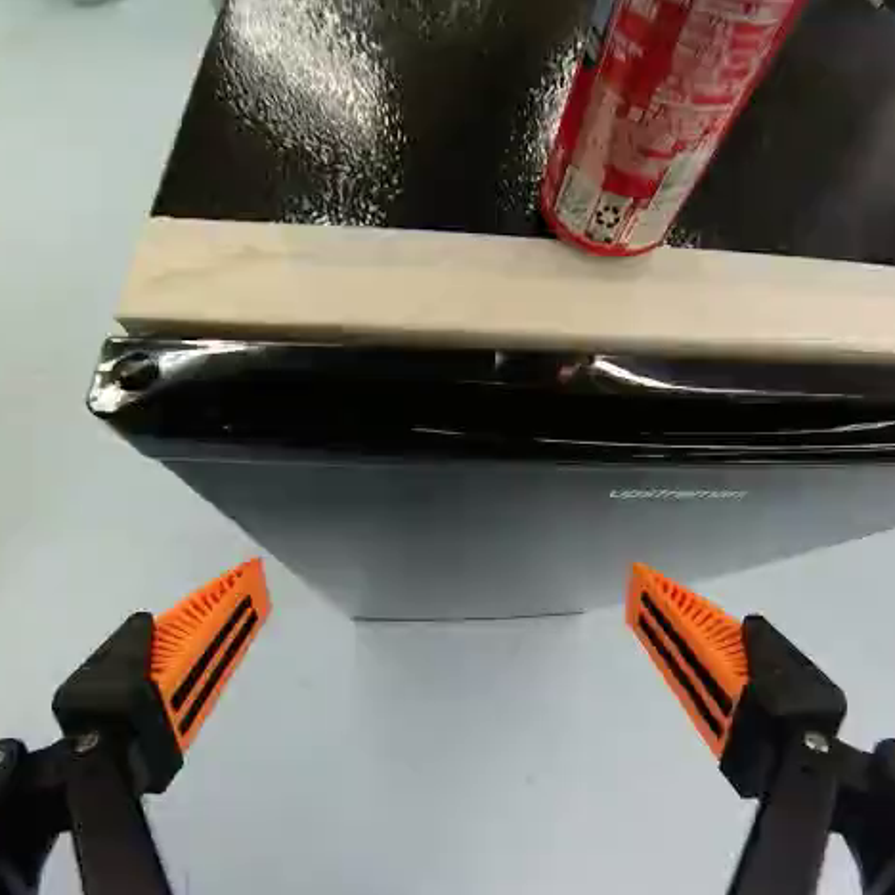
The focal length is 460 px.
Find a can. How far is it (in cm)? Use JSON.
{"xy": [666, 132], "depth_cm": 14.7}
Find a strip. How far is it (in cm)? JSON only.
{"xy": [396, 282], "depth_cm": 19.0}
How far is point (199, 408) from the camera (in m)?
0.17
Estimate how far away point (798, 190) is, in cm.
23.3
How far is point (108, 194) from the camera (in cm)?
120.7
